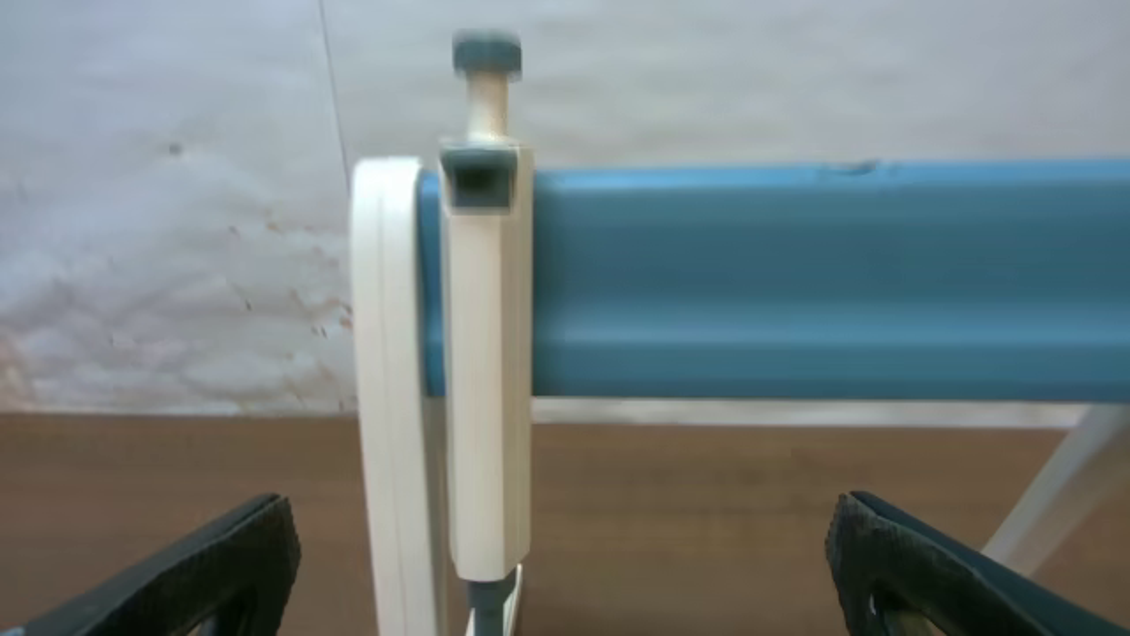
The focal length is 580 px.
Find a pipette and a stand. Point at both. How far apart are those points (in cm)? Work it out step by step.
Pipette: pixel (486, 354), depth ≈ 15.2 cm
Stand: pixel (797, 281), depth ≈ 17.1 cm
Difference in the image plane ≈ 9.2 cm
Depth difference = 17.1 - 15.2 = 1.9 cm
Straight-line distance = √(difference in the image plane² + depth difference²) = √(9.2² + 1.9²) = 9.4 cm
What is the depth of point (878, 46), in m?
0.40
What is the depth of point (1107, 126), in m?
0.41
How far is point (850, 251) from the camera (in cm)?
16.6
